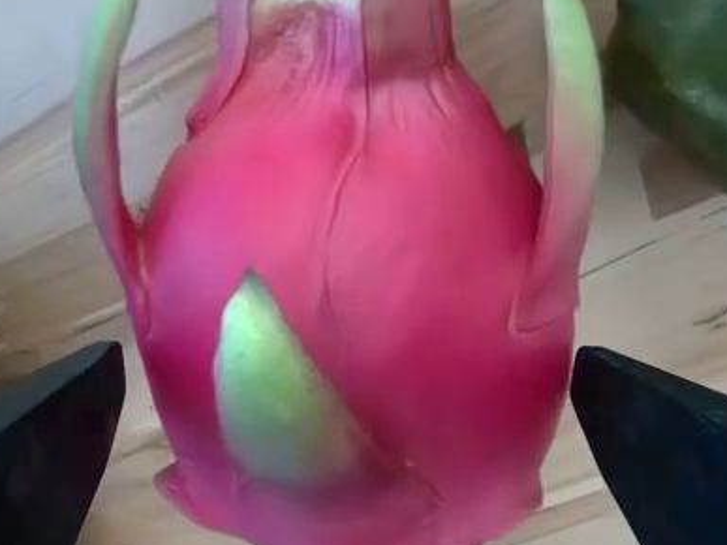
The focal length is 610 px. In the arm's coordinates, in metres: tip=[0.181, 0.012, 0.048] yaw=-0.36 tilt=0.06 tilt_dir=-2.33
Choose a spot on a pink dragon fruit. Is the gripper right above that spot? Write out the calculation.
Pink dragon fruit: pixel (350, 282)
Spot straight below the gripper: (362, 374)
Gap right in the image ≈ -0.003 m
Gap up in the image ≈ 0.022 m
Image right, in the arm's axes = (cos(yaw), sin(yaw)) = (cos(-0.36), sin(-0.36)) = (0.936, -0.352)
Image up, in the arm's axes = (-sin(yaw), cos(yaw)) = (0.352, 0.936)
Move = gap right * image right + gap up * image up = -0.003 * (0.936, -0.352) + 0.022 * (0.352, 0.936) = (0.005, 0.022) m
Goal = tip + move = (0.181, 0.012) + (0.005, 0.022) = (0.186, 0.034) m
Distance to move = sqrt(0.005^2 + 0.022^2) = 0.023 m
Lined up (within 0.02 m)? 0.023 >= 0.02, so no
